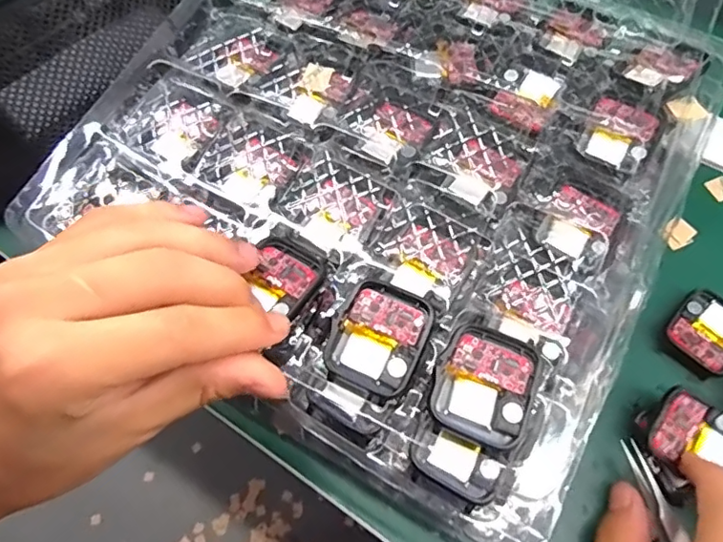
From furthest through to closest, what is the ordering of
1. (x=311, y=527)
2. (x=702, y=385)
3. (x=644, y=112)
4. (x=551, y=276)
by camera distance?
(x=311, y=527) > (x=702, y=385) > (x=644, y=112) > (x=551, y=276)

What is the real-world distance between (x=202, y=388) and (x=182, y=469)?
904 mm

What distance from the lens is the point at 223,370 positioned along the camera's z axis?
0.655 feet

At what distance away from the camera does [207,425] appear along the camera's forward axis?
1.034 meters

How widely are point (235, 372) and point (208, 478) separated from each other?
35.77 inches

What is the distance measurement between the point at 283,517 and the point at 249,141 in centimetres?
83.5

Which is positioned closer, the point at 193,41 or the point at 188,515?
the point at 193,41

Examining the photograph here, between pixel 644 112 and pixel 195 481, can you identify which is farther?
pixel 195 481

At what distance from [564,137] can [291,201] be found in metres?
0.139

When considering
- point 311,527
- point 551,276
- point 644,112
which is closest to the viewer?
point 551,276

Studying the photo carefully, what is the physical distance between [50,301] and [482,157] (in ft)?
0.635

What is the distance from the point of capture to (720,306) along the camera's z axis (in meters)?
0.306

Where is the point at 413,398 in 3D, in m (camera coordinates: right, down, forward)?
(0.020, 0.049, 0.217)

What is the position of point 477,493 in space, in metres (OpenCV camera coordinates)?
(0.045, 0.085, 0.218)

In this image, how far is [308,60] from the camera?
11.59 inches

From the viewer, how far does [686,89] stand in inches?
10.68

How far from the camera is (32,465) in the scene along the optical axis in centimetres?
18.5

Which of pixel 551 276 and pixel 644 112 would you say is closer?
pixel 551 276

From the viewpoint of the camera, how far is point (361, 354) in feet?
0.753

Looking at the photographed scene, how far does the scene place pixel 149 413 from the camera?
199mm

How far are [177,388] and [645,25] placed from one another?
0.960 feet

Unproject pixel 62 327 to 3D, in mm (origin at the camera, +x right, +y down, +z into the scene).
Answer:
(-92, 17, 171)

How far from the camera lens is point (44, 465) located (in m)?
0.187
